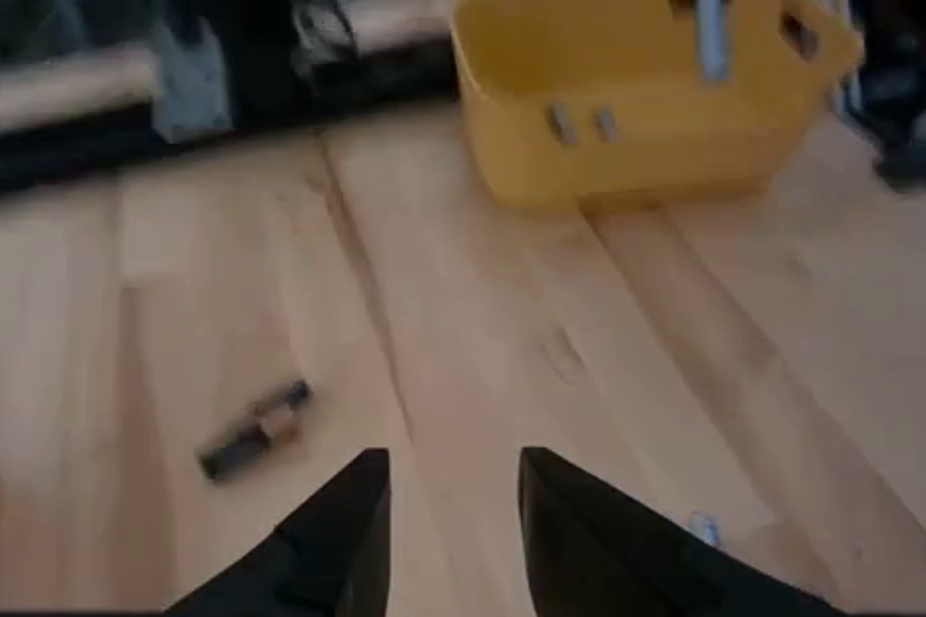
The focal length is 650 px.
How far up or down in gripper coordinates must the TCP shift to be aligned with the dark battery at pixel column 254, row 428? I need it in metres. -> 0.074m down
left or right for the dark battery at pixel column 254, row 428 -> left
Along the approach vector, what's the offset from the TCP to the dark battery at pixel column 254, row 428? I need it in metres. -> about 0.174m
